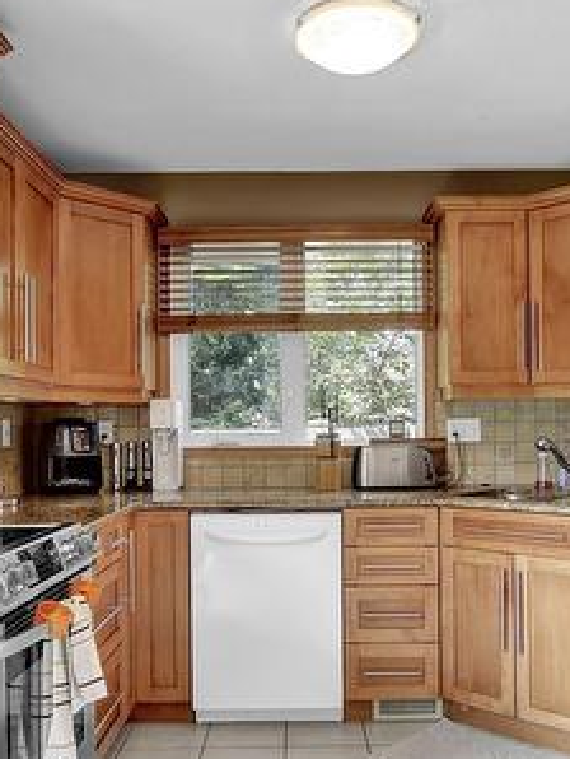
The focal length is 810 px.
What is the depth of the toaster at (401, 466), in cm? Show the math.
Endpoints: (353, 467), (436, 468)
Physical size ≈ 37.3 cm
Apparent size = √((436 − 353)² + (468 − 467)²) = 83 px
Depth = focal length × physical size ÷ apparent size = 810 × 37.3 ÷ 83 = 364.0 cm
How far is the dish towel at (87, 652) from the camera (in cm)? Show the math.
Endpoints: (73, 595), (92, 705)
Physical size ≈ 28.0 cm
Apparent size = √((92 − 73)² + (705 − 595)²) = 112 px
Depth = focal length × physical size ÷ apparent size = 810 × 28.0 ÷ 112 = 202.5 cm
